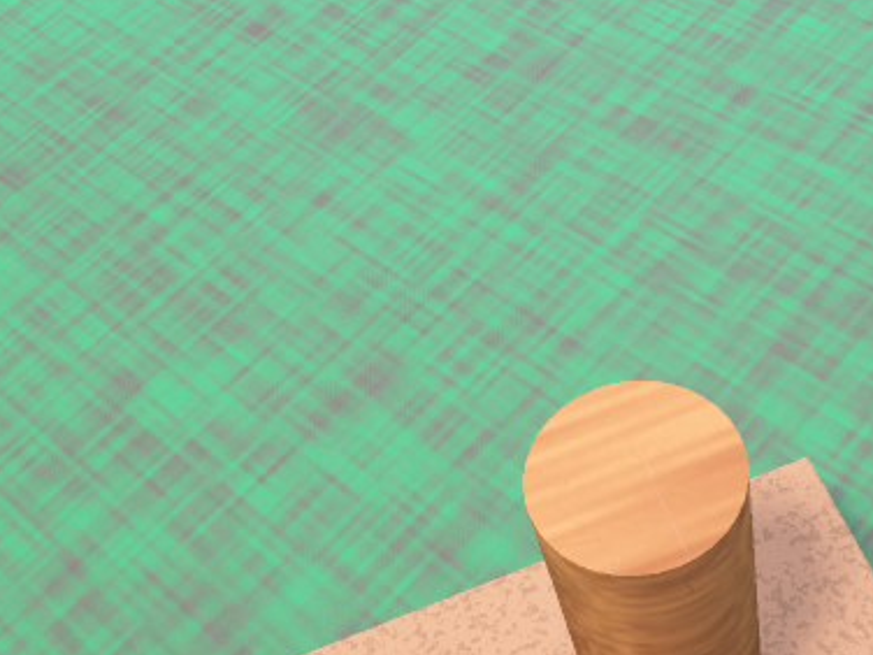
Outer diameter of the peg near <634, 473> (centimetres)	2.1
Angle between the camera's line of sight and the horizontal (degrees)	51
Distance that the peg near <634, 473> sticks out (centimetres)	5.8
